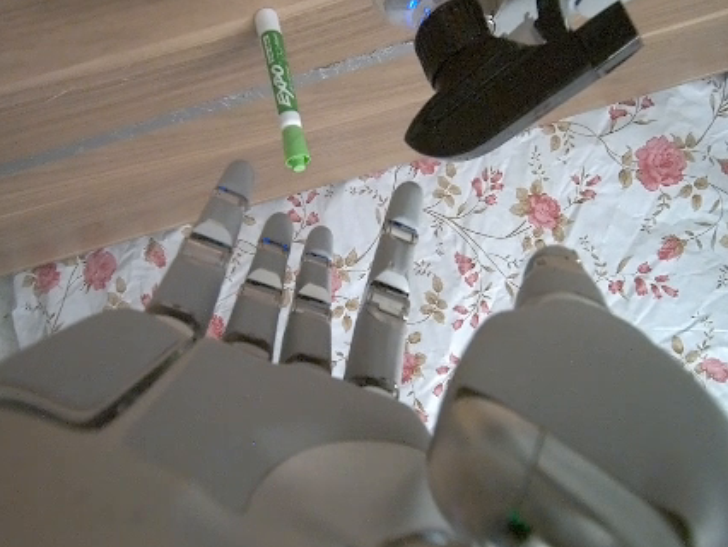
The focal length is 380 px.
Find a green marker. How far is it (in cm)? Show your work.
Position in the image: (267, 28)
Edges: (264, 8), (300, 170)
Size in the image = √((300 - 264)² + (170 - 8)²) = 166 px
Physical size ≈ 12.2 cm
Depth = focal length × physical size / size in the image = 380 × 12.2 / 166 = 27.9 cm
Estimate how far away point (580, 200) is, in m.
0.623
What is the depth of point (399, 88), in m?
0.433
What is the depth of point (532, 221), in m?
0.624
